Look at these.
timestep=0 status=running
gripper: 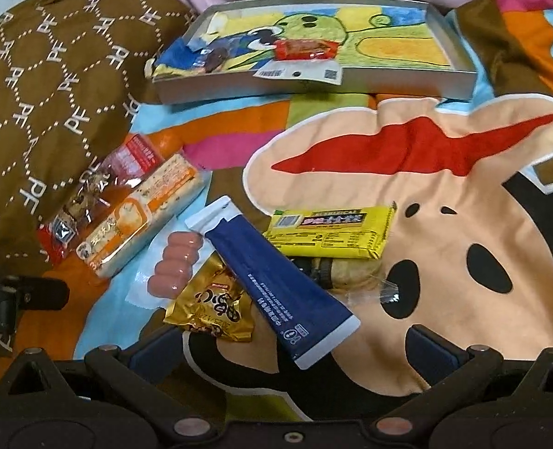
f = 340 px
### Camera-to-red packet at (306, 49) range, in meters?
0.328

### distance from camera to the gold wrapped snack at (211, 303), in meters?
0.230

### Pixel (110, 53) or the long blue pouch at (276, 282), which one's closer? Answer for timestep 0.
long blue pouch at (276, 282)

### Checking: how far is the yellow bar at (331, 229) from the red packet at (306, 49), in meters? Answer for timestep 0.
0.205

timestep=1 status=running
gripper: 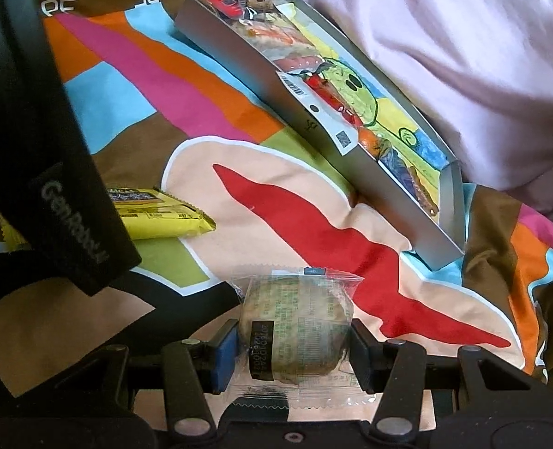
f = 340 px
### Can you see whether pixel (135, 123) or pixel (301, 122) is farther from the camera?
pixel (301, 122)

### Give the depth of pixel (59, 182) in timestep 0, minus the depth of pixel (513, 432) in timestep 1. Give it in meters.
0.263

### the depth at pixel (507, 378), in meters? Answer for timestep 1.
0.066

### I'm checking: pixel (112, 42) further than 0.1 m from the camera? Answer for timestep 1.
Yep.

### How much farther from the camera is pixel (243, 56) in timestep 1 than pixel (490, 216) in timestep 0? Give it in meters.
0.039

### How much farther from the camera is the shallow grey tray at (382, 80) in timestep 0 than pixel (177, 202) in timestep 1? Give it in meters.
0.130

